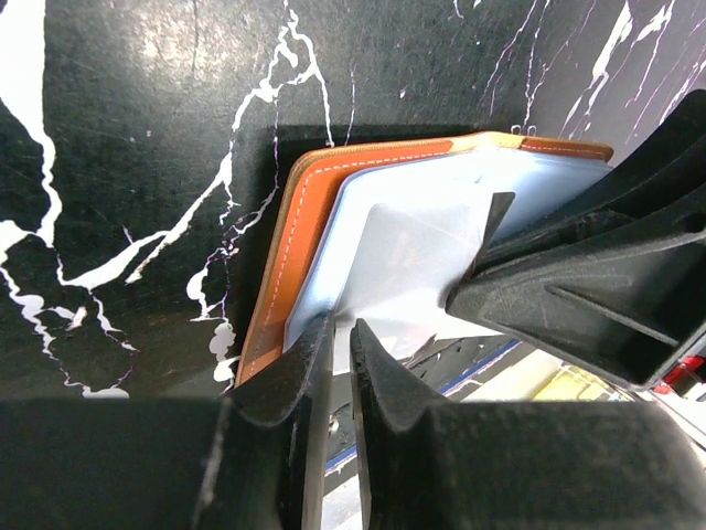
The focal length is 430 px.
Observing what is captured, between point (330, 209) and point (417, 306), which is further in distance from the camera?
point (417, 306)

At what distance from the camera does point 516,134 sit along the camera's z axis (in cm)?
16.5

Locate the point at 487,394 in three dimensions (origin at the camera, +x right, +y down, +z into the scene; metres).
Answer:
(0.154, 0.138, 0.469)

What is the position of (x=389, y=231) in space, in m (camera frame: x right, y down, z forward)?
(0.014, -0.011, 0.134)

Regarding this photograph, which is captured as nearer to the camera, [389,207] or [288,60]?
[288,60]

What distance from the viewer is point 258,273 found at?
0.122m

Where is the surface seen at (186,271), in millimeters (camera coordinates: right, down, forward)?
(-39, 1, 105)

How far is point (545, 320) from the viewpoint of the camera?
16.1cm

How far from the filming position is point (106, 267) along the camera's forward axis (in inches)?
3.58

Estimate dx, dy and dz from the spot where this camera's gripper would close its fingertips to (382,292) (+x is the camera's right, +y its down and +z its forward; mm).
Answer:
(15, -10, 5)

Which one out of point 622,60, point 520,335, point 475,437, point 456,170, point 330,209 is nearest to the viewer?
point 475,437

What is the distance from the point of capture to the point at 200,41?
7.5 cm

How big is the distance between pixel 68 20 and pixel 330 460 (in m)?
0.269

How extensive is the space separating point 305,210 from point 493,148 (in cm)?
7.4

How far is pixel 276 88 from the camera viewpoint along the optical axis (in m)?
0.090

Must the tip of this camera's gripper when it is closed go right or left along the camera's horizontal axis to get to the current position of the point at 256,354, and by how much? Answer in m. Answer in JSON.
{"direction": "left", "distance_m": 0.027}

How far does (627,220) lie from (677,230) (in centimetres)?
2.1

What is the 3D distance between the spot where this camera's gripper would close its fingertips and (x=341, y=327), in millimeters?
8

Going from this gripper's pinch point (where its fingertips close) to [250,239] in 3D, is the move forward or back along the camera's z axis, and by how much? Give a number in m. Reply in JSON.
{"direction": "back", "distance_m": 0.037}

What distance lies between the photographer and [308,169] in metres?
0.102

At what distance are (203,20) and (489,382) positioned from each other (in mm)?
424

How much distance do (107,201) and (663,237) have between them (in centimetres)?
15.7

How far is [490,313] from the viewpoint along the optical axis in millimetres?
157

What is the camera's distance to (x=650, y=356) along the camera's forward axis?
0.159m

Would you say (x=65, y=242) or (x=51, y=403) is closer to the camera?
(x=51, y=403)

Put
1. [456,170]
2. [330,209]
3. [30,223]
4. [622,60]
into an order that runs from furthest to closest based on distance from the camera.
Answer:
[622,60] > [456,170] > [330,209] > [30,223]

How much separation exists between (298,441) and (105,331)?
0.062 metres
